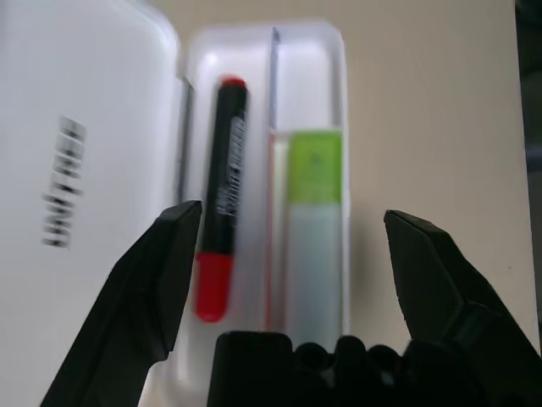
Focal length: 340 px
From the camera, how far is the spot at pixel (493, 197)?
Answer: 15.9 cm.
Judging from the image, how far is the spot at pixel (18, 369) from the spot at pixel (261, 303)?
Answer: 9.7 cm.
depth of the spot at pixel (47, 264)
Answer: 13.0 cm.
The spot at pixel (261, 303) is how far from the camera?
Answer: 16.2 cm.
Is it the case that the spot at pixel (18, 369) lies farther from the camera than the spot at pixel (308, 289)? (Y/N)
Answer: N.
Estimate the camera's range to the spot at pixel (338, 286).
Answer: 15.8 cm.
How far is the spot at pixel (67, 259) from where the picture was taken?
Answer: 13.6 cm.
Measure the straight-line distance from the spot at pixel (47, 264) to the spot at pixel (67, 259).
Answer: 0.7 cm.
